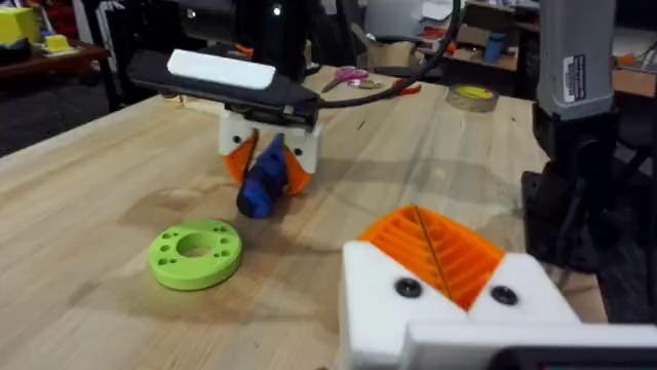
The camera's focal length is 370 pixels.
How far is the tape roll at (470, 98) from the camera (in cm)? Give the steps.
True span ~ 10.2 cm
Edge pixels: (447, 94), (496, 102)
Span in the image = sqrt((496 - 447)**2 + (102 - 94)**2) = 50 px
Depth = focal length * true span / span in the image = 370 * 10.2 / 50 = 75.5 cm
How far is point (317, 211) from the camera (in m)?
0.468
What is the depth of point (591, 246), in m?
0.426
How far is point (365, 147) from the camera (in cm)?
62.1
